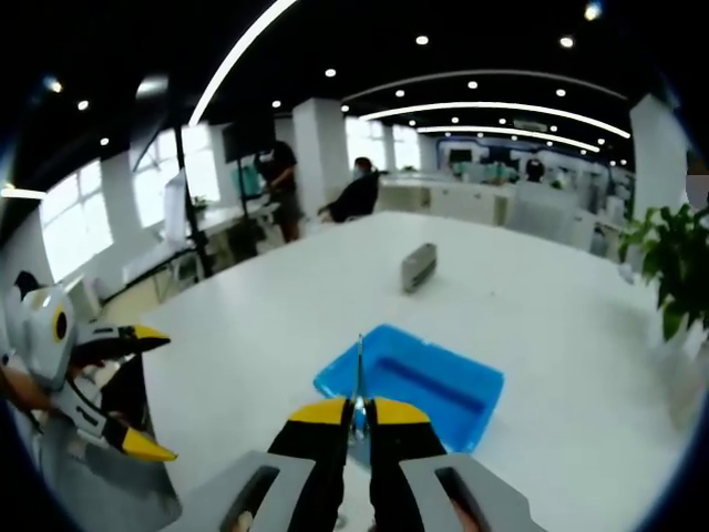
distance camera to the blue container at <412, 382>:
26.8 cm
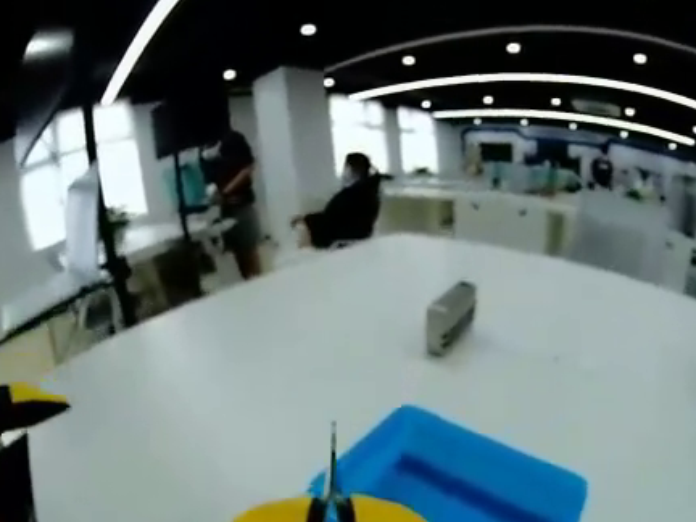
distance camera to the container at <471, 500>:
20.9 cm
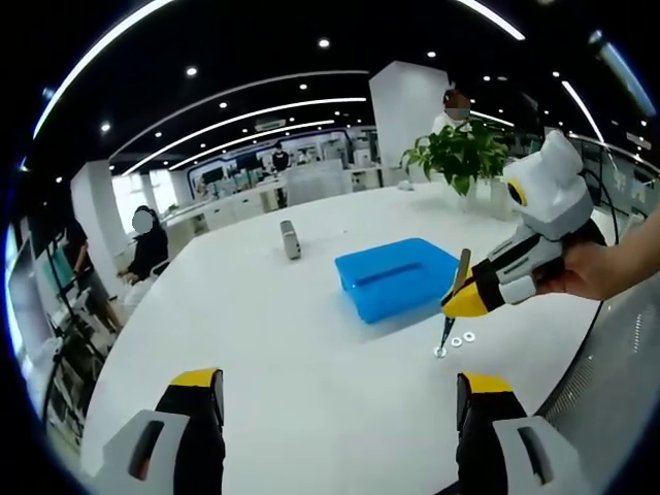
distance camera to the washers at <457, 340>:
23.7 cm
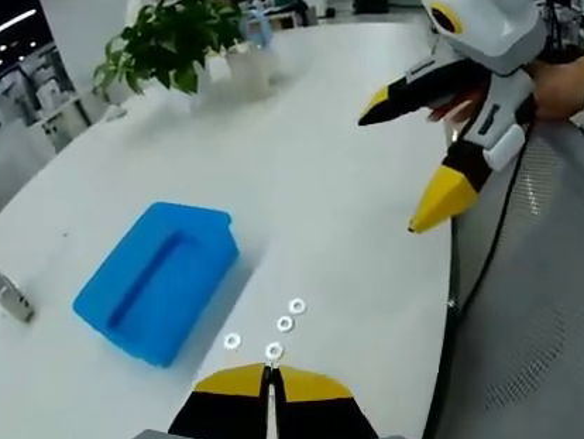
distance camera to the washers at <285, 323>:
26.0 cm
